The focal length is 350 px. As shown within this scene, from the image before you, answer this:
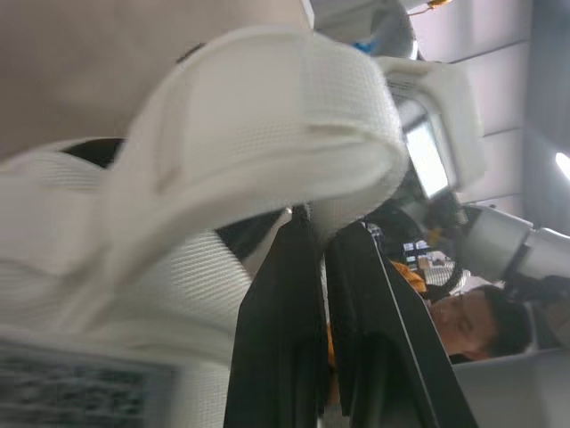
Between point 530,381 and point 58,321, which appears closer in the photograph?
point 58,321

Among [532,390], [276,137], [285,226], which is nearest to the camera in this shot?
[276,137]

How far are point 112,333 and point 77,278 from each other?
0.046 feet

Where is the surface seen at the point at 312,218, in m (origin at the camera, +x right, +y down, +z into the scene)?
(0.006, 0.001, 0.078)

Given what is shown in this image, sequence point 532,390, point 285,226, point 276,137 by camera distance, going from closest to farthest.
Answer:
point 276,137, point 285,226, point 532,390

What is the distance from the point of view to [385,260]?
69mm

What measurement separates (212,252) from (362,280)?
4.4 cm

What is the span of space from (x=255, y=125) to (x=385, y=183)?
25 millimetres

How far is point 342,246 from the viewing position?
0.07m

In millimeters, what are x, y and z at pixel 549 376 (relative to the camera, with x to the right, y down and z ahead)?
(192, 120, 252)

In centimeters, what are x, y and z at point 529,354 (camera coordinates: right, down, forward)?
(19.2, 11.2, 27.2)

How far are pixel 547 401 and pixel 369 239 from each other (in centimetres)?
26.7

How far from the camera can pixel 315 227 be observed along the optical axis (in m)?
0.08

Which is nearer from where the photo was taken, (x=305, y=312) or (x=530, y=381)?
(x=305, y=312)

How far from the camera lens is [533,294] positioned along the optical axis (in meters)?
0.30

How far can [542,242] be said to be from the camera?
30.7 cm

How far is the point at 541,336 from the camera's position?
0.28m

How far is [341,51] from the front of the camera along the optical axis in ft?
0.21

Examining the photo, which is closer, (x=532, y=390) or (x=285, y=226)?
(x=285, y=226)

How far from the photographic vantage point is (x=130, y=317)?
78 millimetres

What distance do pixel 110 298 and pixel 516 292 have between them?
344 millimetres

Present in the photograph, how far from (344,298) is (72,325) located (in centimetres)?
5.6

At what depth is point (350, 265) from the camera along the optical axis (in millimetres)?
67
